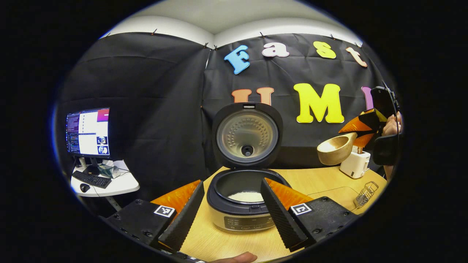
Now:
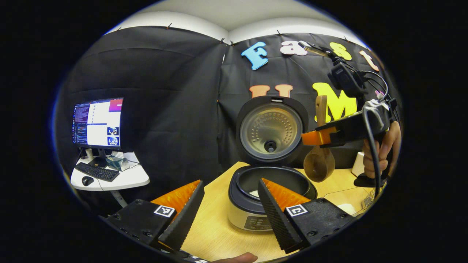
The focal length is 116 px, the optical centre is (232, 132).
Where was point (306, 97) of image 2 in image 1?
[287, 99]
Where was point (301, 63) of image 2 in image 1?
[283, 65]
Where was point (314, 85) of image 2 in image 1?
[295, 86]
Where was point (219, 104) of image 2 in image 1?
[203, 109]
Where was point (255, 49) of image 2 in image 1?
[237, 53]
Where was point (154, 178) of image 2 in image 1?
[144, 184]
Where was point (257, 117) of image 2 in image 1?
[231, 123]
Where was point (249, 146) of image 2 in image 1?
[227, 151]
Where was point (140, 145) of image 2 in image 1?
[128, 153]
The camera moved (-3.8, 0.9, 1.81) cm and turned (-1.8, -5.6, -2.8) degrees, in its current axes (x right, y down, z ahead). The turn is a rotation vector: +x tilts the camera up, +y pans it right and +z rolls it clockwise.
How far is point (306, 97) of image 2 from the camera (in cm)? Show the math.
Same point in image 1: (287, 99)
Lens distortion: too large to triangulate
Depth ≈ 60.7 cm
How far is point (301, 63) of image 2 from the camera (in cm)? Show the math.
Same point in image 1: (283, 65)
Lens distortion: too large to triangulate
Depth ≈ 57.5 cm
